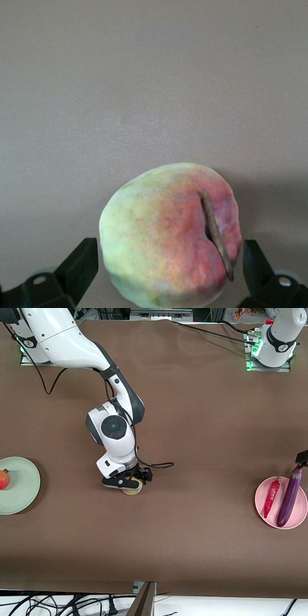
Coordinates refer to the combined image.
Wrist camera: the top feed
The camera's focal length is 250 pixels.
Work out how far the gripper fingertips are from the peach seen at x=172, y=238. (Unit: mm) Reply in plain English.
Around 63 millimetres, I'd say.
